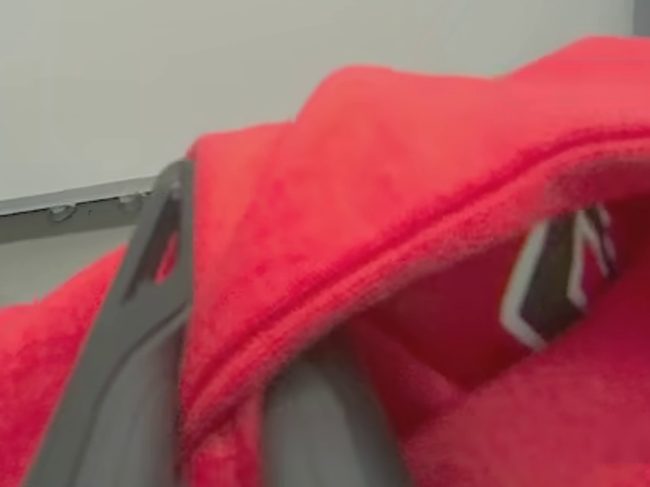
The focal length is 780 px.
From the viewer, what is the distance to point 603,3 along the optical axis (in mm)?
723

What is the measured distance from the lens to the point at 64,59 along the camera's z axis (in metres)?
0.736

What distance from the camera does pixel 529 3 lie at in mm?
719

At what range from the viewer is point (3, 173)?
831mm

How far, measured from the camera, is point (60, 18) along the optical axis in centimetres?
70.6

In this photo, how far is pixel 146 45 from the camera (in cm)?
73.0

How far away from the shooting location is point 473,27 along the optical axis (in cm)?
73.2

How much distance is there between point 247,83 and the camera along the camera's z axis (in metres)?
0.764
